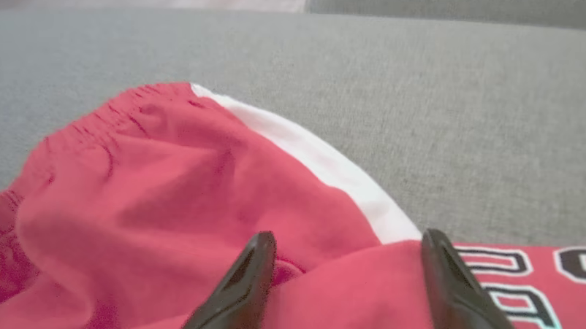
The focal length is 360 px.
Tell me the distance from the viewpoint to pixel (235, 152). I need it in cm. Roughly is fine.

13 centimeters

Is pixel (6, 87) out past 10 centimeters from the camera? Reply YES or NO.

YES

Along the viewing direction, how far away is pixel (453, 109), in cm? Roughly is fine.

17 centimeters

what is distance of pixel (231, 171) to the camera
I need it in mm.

130 millimeters

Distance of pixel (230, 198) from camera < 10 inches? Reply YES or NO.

YES

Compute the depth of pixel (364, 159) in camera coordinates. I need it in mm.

159 millimeters

